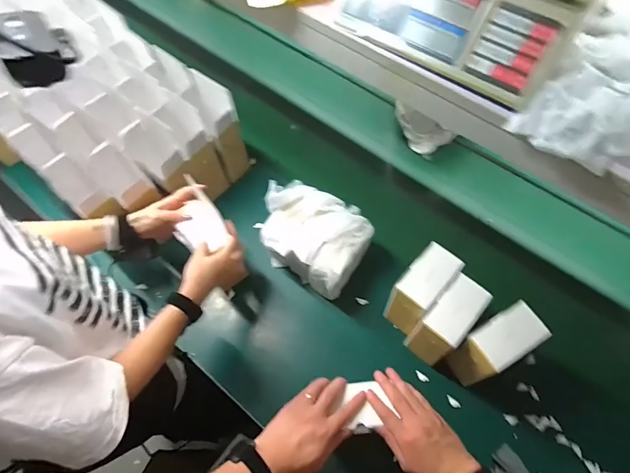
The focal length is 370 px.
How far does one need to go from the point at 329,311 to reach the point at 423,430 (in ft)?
1.082

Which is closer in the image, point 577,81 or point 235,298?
point 577,81

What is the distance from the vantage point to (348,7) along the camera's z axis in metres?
0.499

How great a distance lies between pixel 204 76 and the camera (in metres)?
0.803

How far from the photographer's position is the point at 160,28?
1096 mm

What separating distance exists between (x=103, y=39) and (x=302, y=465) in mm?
1084

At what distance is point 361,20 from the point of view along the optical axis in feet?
1.631

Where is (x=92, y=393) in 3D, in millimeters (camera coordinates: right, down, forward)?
(-263, 188, 451)

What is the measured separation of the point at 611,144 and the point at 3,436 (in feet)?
2.193

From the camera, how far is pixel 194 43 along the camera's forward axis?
3.710ft

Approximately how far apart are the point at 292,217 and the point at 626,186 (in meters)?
0.532

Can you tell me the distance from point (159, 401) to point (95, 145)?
0.521m

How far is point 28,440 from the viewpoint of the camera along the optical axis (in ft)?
1.254

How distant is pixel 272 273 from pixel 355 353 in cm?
25.1

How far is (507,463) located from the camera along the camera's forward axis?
452mm

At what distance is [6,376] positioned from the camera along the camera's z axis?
364 mm

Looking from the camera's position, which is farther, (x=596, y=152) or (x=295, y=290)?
(x=295, y=290)

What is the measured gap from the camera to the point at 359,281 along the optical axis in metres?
0.812

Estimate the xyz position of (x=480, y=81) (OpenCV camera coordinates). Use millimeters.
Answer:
(193, -180, 432)

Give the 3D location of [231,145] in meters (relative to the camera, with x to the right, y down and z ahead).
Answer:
(-0.189, -0.206, 0.874)

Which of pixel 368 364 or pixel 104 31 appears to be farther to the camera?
pixel 104 31

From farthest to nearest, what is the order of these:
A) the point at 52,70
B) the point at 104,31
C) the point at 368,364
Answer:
the point at 104,31, the point at 368,364, the point at 52,70

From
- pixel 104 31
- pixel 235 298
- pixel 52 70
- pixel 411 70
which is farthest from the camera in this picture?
pixel 104 31
